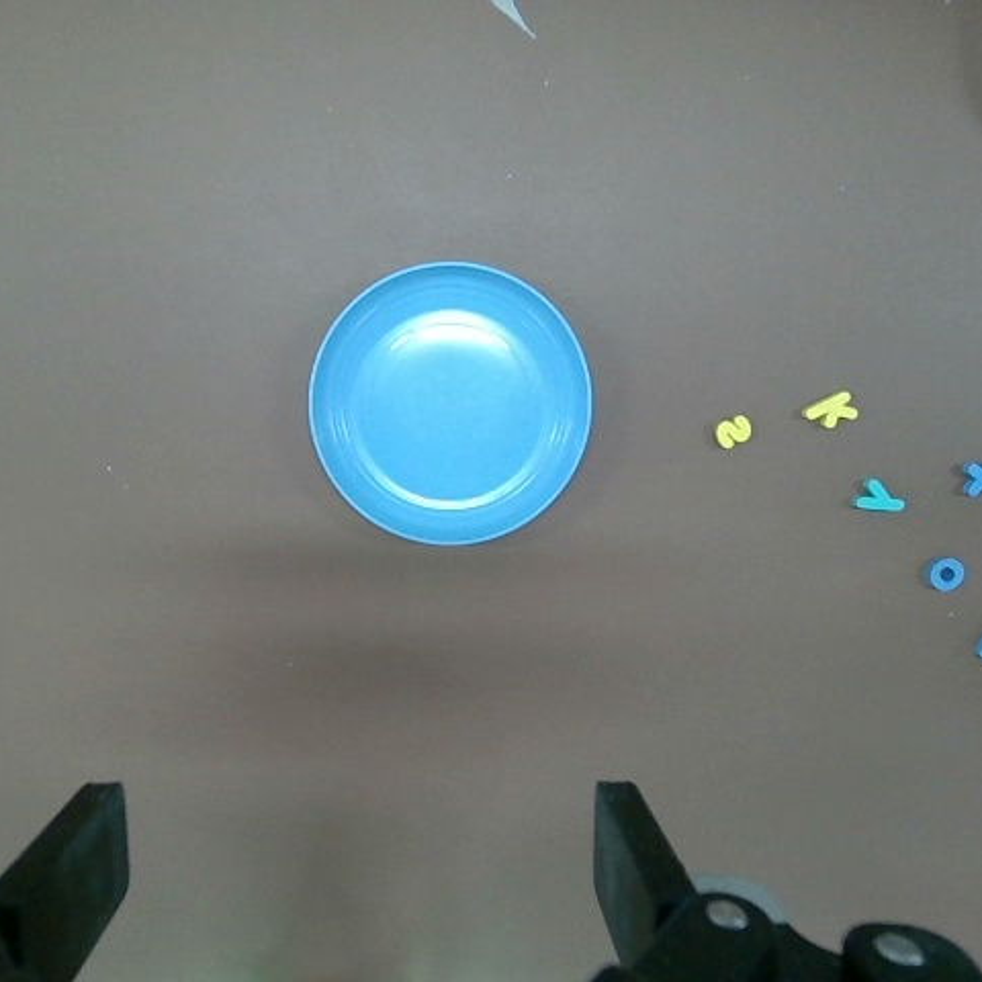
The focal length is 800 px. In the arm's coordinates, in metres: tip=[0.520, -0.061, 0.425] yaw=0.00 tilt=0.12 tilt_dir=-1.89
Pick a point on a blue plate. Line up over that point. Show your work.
Blue plate: at (451, 408)
Going straight down, the gripper lands at: (421, 469)
Error right in the image ≈ 0.022 m
Error up in the image ≈ 0.044 m
Image right, in the arm's axes = (cos(yaw), sin(yaw)) = (cos(0.00), sin(0.00)) = (1.000, 0.000)
Image up, in the arm's axes = (-sin(yaw), cos(yaw)) = (0.000, 1.000)
Move = error right × image right + error up × image up = 0.022 × (1.000, 0.000) + 0.044 × (0.000, 1.000) = (0.022, 0.044) m
Target = tip + move = (0.520, -0.061) + (0.022, 0.044) = (0.542, -0.017) m
Distance to move = √(0.022² + 0.044²) = 0.049 m
Already lined up (within 0.02 m)? 0.049 ≥ 0.02, so no
